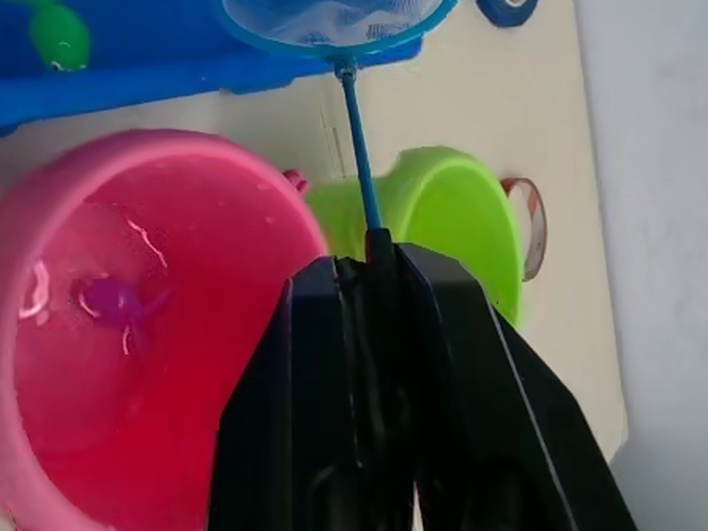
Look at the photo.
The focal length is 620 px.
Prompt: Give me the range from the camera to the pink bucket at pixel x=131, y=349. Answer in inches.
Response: The camera is 9.0 in from the pink bucket at pixel x=131, y=349.

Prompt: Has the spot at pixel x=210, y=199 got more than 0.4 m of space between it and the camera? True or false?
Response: false

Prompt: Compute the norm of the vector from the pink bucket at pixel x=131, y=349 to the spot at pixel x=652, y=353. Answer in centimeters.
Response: It's about 62.6 cm.

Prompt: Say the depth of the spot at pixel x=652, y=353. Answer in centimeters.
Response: Depth: 69.8 cm.

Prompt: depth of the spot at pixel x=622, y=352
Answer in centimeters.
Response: It's about 71.7 cm away.

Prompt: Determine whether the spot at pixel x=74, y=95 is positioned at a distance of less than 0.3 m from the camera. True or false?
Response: true

